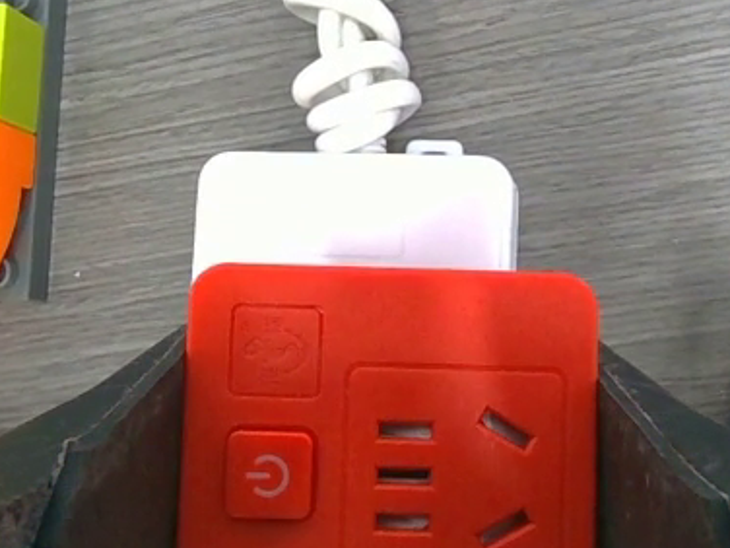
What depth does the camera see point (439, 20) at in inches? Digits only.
9.2
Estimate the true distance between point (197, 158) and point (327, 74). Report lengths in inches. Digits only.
2.2
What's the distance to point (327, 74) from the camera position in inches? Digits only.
8.1
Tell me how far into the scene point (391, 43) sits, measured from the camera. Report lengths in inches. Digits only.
8.3
